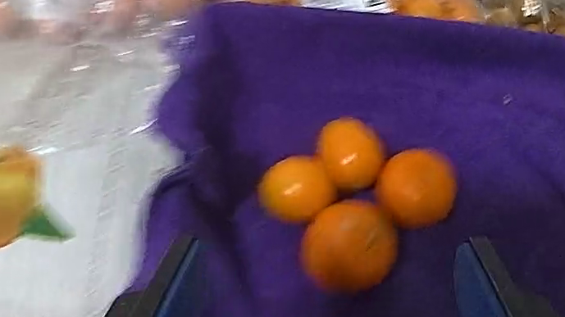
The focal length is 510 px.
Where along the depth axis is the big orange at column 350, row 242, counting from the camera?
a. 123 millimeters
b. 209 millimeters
b. 209 millimeters
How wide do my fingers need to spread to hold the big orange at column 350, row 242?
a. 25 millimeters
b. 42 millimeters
b. 42 millimeters
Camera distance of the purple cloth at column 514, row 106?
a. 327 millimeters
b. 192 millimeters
a. 327 millimeters
